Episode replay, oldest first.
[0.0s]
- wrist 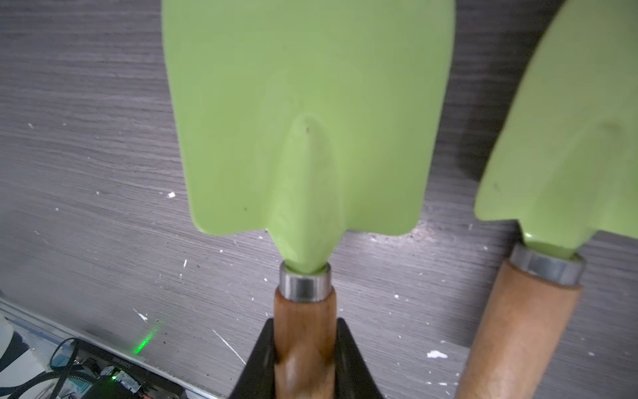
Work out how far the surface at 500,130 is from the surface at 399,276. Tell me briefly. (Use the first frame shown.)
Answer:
It comes to 0.076m.
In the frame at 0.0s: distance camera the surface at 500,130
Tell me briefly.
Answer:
The depth is 0.080m.
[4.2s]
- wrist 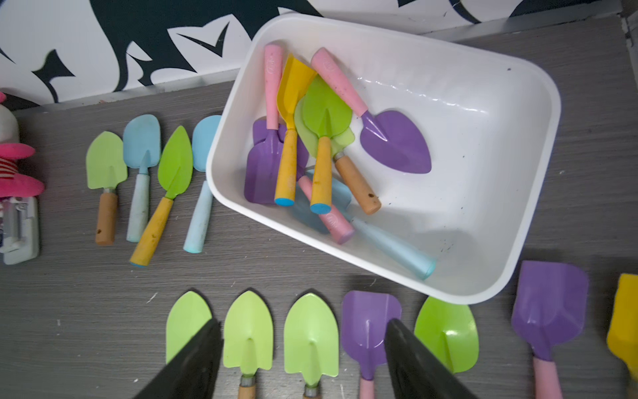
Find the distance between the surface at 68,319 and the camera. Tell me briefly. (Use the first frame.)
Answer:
It's 0.319m away.
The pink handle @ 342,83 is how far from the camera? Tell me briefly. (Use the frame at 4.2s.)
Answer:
0.298m or so.
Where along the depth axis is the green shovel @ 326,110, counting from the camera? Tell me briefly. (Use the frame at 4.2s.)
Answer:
Its depth is about 0.315m.
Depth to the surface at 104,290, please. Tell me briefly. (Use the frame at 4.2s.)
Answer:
Roughly 0.372m.
